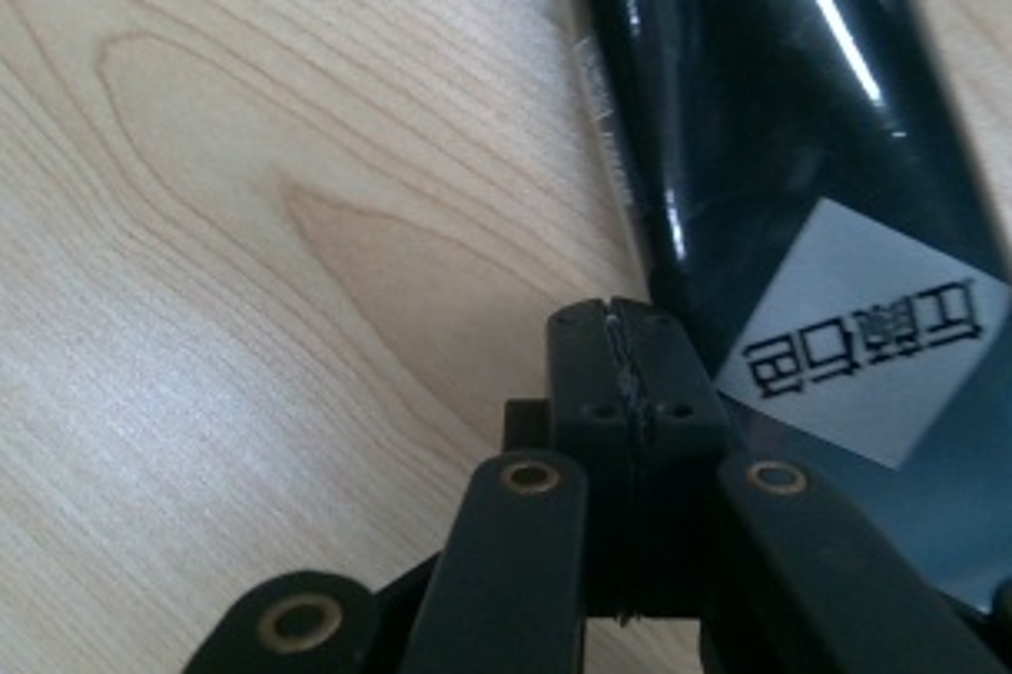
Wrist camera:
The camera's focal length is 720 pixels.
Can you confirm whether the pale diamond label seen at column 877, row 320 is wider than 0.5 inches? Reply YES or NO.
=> YES.
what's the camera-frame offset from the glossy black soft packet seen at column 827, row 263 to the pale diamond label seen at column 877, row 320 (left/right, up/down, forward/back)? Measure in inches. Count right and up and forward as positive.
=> (+0.3, -0.3, +0.0)
